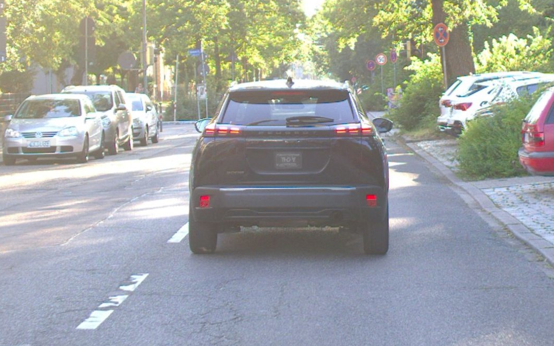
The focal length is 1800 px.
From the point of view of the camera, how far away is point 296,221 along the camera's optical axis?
1494 cm

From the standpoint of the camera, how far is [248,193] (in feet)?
49.1

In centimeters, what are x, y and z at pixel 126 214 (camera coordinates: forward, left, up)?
(2085, 173, -47)

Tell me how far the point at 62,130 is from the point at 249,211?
2296cm

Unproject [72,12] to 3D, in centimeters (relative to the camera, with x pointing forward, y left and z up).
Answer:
(5571, 629, 490)

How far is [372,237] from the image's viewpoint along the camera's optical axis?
15447mm

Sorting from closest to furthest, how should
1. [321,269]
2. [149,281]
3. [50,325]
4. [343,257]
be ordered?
[50,325]
[149,281]
[321,269]
[343,257]

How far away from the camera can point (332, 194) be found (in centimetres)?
1489

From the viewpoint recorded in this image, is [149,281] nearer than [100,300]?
No

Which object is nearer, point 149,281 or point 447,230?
point 149,281

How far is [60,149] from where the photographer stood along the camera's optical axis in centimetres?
3751

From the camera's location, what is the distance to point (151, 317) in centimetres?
1150

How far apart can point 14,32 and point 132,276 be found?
1076 inches

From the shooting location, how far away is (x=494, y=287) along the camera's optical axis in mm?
13487

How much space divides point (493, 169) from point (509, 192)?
4.47m

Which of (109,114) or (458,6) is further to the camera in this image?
(458,6)

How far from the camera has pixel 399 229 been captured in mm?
18415

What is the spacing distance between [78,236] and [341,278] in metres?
4.44

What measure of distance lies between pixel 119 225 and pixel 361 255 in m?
4.10

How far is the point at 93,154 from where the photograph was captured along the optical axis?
37928mm

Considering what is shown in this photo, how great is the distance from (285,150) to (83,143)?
2299 cm

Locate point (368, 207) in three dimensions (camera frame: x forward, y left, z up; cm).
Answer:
(1500, -76, -29)

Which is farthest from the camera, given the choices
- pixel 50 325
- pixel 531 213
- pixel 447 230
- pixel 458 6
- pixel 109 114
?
pixel 458 6
